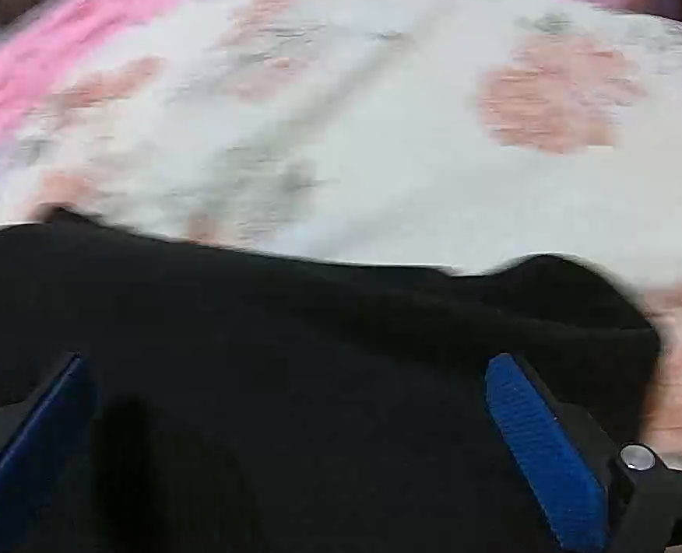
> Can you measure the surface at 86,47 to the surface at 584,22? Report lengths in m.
0.845 m
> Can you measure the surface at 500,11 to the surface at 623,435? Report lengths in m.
0.281 m
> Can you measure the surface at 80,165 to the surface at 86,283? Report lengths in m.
0.266 m
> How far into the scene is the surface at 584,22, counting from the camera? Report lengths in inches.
9.7 in
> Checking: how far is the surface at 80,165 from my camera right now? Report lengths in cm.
35.4 cm
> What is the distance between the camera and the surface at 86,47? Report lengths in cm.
73.5 cm
